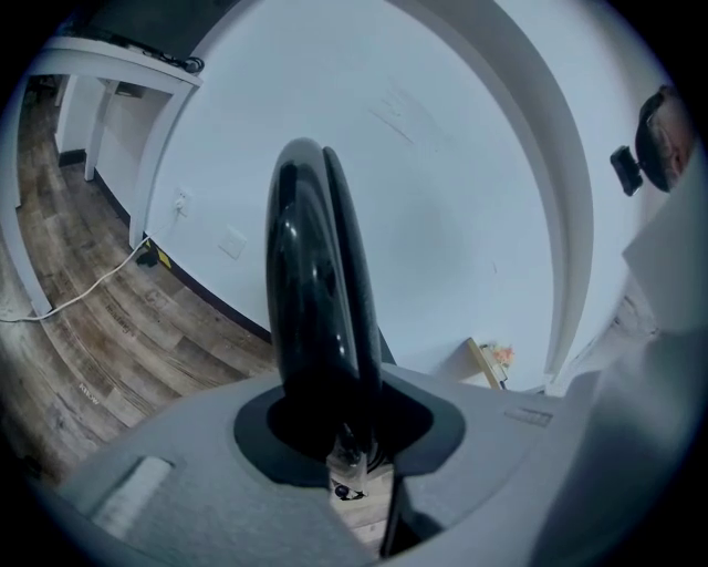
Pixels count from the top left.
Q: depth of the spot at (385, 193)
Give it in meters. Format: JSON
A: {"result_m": 0.442}
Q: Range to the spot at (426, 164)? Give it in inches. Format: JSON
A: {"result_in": 15.6}
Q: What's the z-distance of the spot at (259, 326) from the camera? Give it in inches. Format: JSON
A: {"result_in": 27.7}
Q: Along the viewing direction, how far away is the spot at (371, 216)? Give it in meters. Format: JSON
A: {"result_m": 0.477}
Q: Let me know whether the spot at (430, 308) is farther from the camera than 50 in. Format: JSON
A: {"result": false}
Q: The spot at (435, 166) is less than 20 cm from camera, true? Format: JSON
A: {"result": false}
